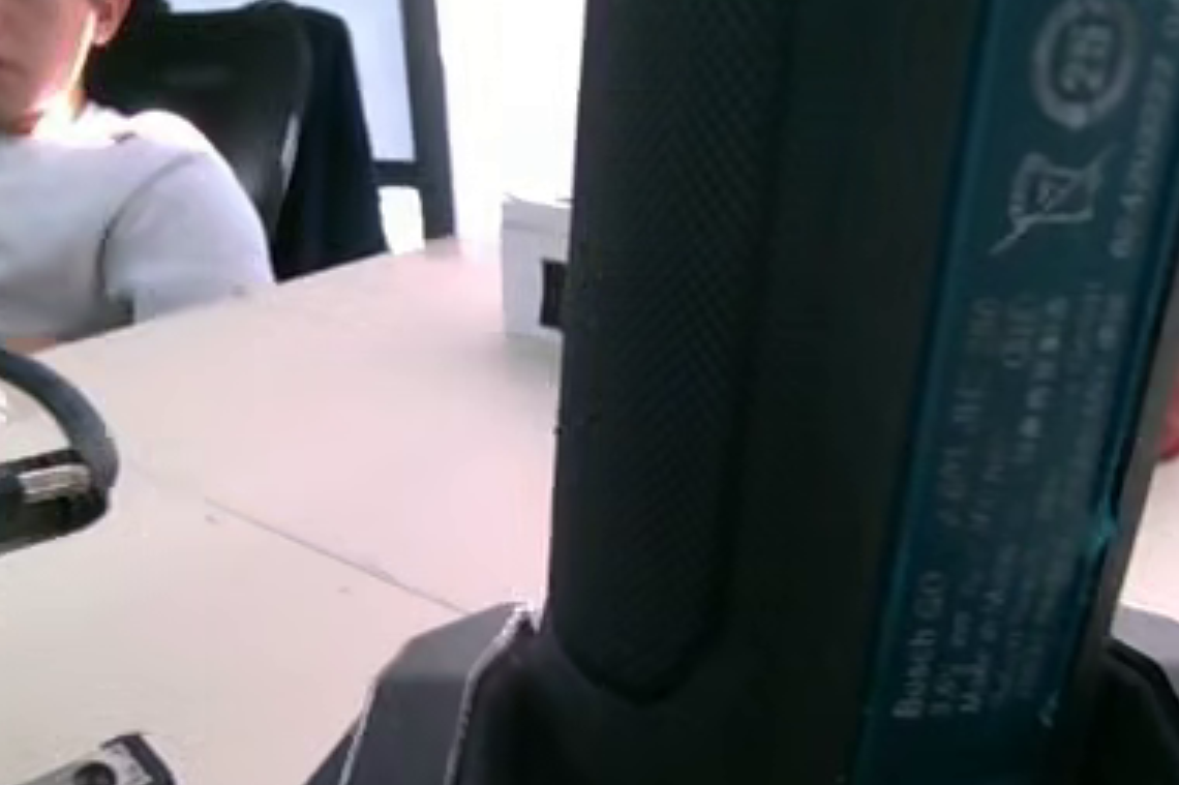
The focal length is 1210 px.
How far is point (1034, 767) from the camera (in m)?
0.072
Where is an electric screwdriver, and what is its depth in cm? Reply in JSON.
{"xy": [916, 91], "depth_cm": 5.7}
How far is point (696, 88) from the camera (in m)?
0.061
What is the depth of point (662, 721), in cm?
7.2
